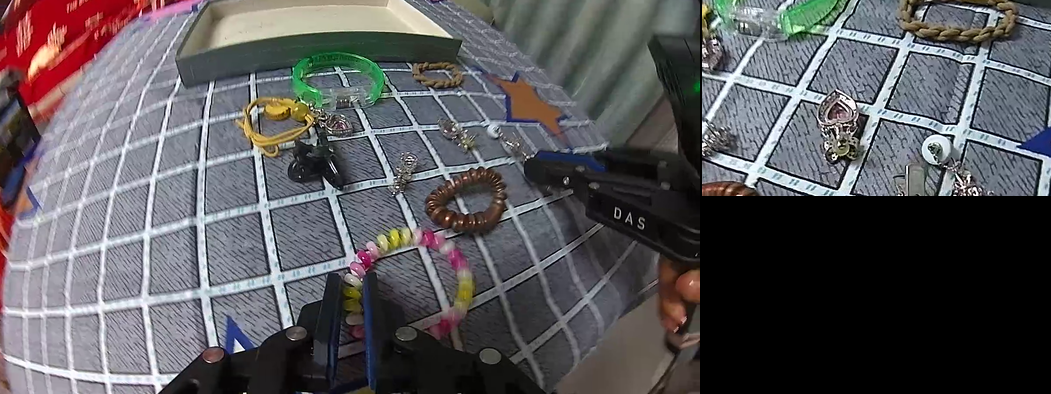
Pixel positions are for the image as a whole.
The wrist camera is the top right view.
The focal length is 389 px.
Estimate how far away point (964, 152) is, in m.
0.162
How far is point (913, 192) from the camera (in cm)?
14.4
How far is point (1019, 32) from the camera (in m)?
0.199
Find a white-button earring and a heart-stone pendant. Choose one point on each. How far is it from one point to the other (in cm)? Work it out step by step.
White-button earring: at (937, 149), depth ≈ 15.9 cm
Heart-stone pendant: at (839, 121), depth ≈ 16.4 cm
Offset across the image ≈ 4.3 cm
Depth offset = 16.4 - 15.9 = 0.5 cm
Total distance = sqrt(offset across the image^2 + depth offset^2) = sqrt(4.3^2 + 0.5^2) = 4.3 cm
